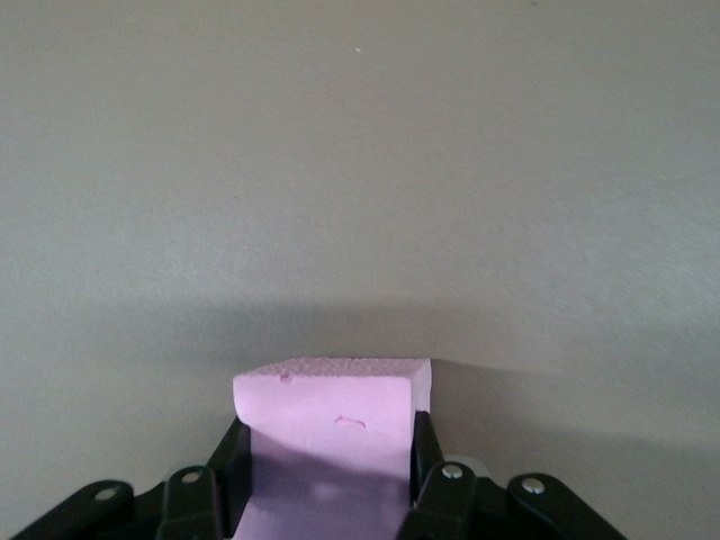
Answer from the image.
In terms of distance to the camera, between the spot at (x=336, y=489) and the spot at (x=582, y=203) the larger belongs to the spot at (x=582, y=203).
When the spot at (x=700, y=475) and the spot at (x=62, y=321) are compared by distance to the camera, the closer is the spot at (x=700, y=475).
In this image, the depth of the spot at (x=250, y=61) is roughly 0.218m.
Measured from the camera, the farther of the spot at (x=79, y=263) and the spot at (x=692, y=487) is the spot at (x=79, y=263).
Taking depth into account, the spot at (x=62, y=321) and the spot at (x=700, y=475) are 0.307m apart.
